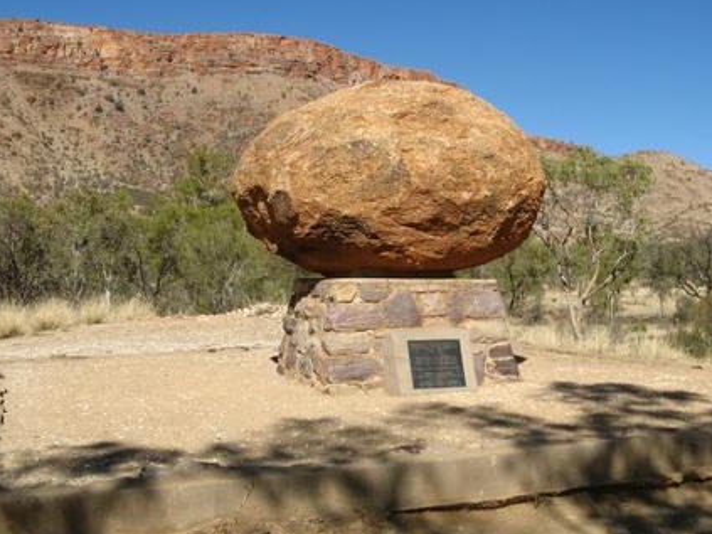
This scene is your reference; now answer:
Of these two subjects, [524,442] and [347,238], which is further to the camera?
[347,238]

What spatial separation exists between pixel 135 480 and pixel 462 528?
1.53m

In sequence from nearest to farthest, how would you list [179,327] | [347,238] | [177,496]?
[177,496] < [347,238] < [179,327]

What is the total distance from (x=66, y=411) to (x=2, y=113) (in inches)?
2049

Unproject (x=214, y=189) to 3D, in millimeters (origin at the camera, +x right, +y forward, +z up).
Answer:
(-4239, 23886, 2330)

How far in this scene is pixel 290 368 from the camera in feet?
22.8

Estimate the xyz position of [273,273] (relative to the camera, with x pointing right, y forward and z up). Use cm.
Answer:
(-183, 1760, -15)

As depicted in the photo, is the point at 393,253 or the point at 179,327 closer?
the point at 393,253

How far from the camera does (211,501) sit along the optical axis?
11.8 ft

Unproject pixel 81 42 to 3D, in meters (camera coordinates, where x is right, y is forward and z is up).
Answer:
(-23.24, 68.38, 19.02)

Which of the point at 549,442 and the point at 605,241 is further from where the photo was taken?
the point at 605,241

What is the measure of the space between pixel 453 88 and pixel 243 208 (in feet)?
7.06

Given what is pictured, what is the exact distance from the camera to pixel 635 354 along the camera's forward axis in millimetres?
9281

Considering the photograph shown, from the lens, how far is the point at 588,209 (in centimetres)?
1423

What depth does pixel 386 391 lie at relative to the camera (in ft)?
19.7

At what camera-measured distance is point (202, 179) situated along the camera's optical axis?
24106mm

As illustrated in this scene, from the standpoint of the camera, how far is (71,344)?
34.9ft

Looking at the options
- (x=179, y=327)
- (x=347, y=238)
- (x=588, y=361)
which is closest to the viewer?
(x=347, y=238)

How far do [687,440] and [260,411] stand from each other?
281 centimetres

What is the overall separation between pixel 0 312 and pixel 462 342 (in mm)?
8761

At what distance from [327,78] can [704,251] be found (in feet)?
175

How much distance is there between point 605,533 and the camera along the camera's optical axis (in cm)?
355

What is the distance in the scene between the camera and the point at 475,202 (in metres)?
6.10
